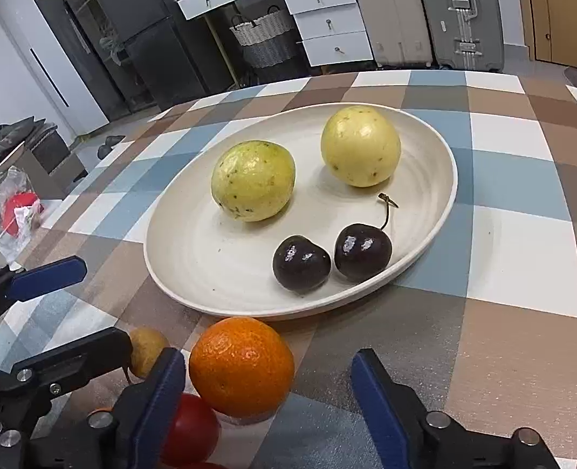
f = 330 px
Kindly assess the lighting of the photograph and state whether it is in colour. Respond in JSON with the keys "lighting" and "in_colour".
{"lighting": "adequate", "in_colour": true}
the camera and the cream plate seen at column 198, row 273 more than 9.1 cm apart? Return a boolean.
true
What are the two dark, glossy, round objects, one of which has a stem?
They appear to be dark cherries.
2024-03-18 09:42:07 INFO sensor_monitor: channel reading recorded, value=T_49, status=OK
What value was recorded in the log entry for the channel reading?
The recorded value was T_49.
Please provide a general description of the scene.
A pale, shallow dish holding yellow-green and dark round fruits rests on a checked cloth in brown, blue and white. An orange fruit and several other small round items lie in front of it, near the dark fingers of a gripper. Drawers, a basket and a suitcase-like object are visible in the background.
